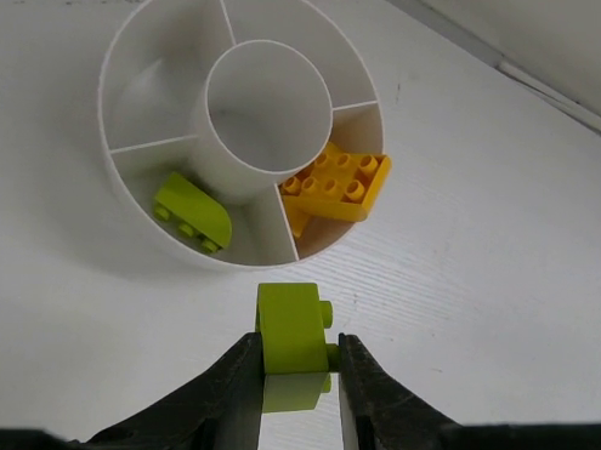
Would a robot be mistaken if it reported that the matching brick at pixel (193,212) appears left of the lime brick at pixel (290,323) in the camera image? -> no
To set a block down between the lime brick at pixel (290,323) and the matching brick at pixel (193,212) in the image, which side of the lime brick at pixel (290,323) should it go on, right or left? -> left
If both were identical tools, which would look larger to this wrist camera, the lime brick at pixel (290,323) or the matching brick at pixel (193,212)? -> the lime brick
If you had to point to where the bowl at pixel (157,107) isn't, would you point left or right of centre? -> right
